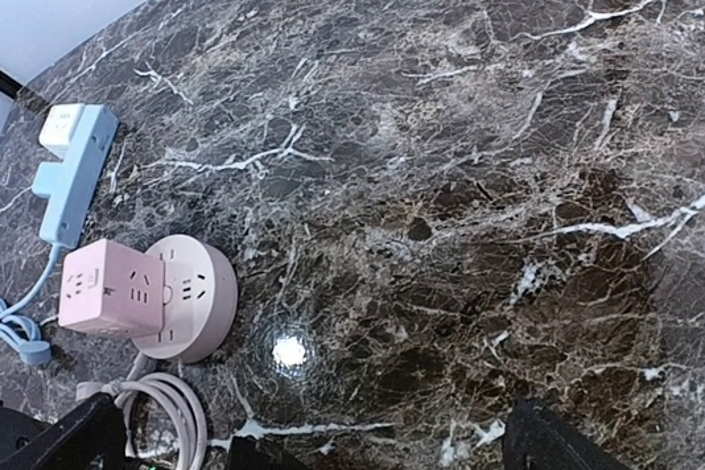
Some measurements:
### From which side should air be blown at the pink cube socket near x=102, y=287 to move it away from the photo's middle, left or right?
right

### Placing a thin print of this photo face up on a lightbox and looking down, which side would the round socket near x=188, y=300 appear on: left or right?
left

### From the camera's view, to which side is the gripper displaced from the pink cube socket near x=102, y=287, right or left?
right

